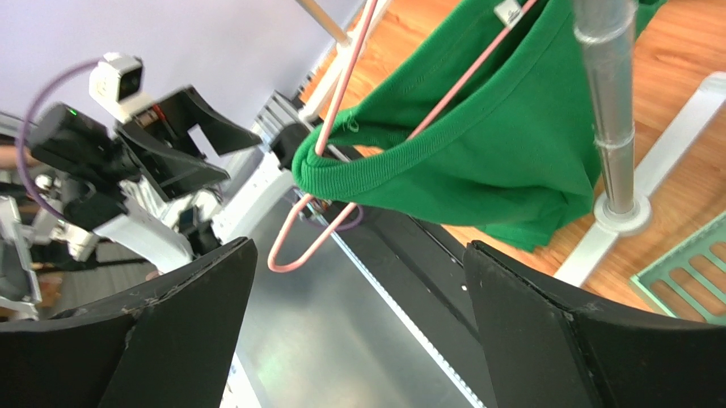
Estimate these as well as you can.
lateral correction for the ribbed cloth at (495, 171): Right 0.123m
